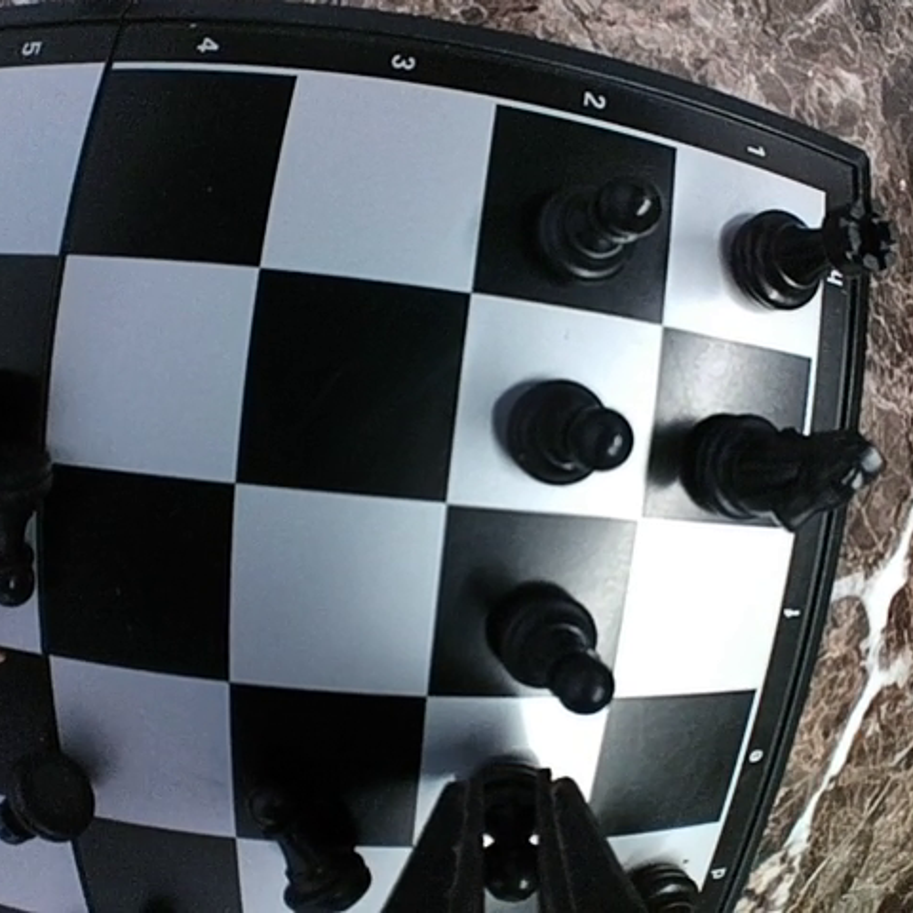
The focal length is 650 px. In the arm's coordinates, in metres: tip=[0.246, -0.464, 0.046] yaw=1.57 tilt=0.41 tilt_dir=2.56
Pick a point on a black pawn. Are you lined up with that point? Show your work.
Black pawn: pixel (543, 636)
Going straight down, the gripper lands at: (511, 805)
Error right in the picture ≈ 0.006 m
Error up in the picture ≈ 0.028 m
Picture right, in the arm's axes = (cos(yaw), sin(yaw)) = (cos(1.57), sin(1.57)) = (0.001, 1.000)
Picture up, in the arm's axes = (-sin(yaw), cos(yaw)) = (-1.000, 0.001)
Move = error right × picture right + error up × picture up = 0.006 × (0.001, 1.000) + 0.028 × (-1.000, 0.001) = (-0.028, 0.006) m
New position = tip + move = (0.246, -0.464) + (-0.028, 0.006) = (0.218, -0.458) m
Length of the move = √((-0.028)² + 0.006²) = 0.029 m
Lined up (within 0.02 m)? 0.029 ≥ 0.02, so no
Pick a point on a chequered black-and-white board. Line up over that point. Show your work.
Chequered black-and-white board: pixel (272, 299)
Going straight down, the gripper lands at: (511, 805)
Error right in the picture ≈ -0.031 m
Error up in the picture ≈ 0.078 m
Picture right, in the arm's axes = (cos(yaw), sin(yaw)) = (cos(1.57), sin(1.57)) = (0.001, 1.000)
Picture up, in the arm's axes = (-sin(yaw), cos(yaw)) = (-1.000, 0.001)
Move = error right × picture right + error up × picture up = -0.031 × (0.001, 1.000) + 0.078 × (-1.000, 0.001) = (-0.078, -0.031) m
New position = tip + move = (0.246, -0.464) + (-0.078, -0.031) = (0.168, -0.495) m
Length of the move = √((-0.078)² + (-0.031)²) = 0.084 m
Lined up to begin with (within 0.02 m)? 0.084 ≥ 0.02, so no
